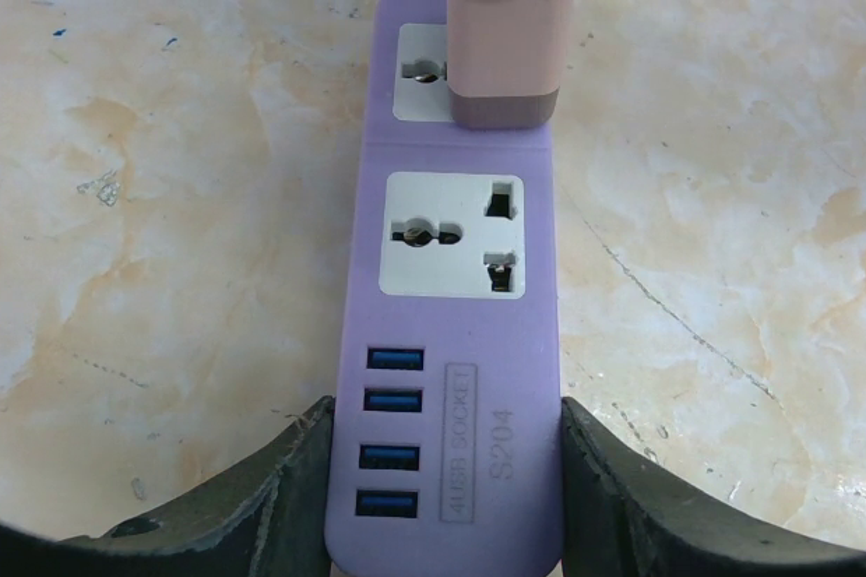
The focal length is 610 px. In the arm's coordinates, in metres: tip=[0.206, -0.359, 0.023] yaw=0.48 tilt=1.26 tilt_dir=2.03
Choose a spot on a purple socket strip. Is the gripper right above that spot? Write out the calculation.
Purple socket strip: pixel (443, 499)
Spot straight below the gripper: (447, 413)
Offset right in the image ~ -0.002 m
Offset up in the image ~ -0.024 m
Image right, in the arm's axes = (cos(yaw), sin(yaw)) = (cos(0.48), sin(0.48)) = (0.887, 0.462)
Image up, in the arm's axes = (-sin(yaw), cos(yaw)) = (-0.462, 0.887)
Move = offset right * image right + offset up * image up = -0.002 * (0.887, 0.462) + (-0.024) * (-0.462, 0.887) = (0.009, -0.022) m
Goal = tip + move = (0.206, -0.359) + (0.009, -0.022) = (0.215, -0.381) m
Distance to move = sqrt(0.009**2 + (-0.022)**2) = 0.024 m
Lined up (within 0.02 m)? 0.024 >= 0.02, so no
